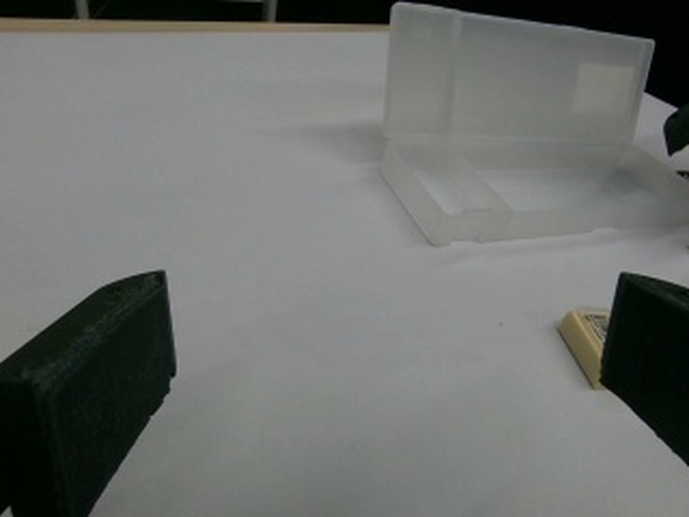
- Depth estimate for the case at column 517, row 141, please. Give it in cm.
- Roughly 31.0 cm from the viewpoint.
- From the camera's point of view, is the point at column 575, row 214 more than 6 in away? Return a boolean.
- true
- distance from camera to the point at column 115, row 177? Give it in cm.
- It's 22.9 cm away.
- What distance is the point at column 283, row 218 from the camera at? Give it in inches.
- It's 9.0 in away.
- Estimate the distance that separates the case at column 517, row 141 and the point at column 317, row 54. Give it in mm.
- About 205 mm, straight-line.
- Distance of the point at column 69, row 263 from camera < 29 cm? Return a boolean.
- true
